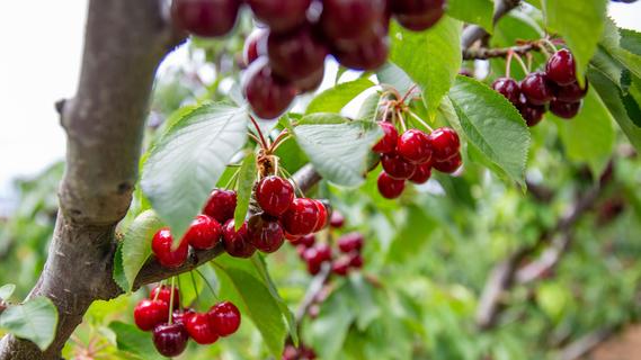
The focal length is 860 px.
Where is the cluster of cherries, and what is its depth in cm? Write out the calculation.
Location: (183, 321)
Opposite edges: (133, 315), (238, 326)
Size in the image = √((238 - 133)² + (326 - 315)²) = 106 px
Real size ≈ 7.6 cm
Depth = focal length · real size / size in the image = 860 · 7.6 / 106 = 61.7 cm
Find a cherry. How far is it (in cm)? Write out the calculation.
Location: (266, 90)
Opposite edges: (250, 64), (281, 114)
Size in the image = √((281 - 250)² + (114 - 64)²) = 59 px
Real size ≈ 2.8 cm
Depth = focal length · real size / size in the image = 860 · 2.8 / 59 = 40.8 cm
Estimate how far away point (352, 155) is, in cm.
46.2
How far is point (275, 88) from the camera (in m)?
0.411
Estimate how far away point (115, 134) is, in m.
0.420
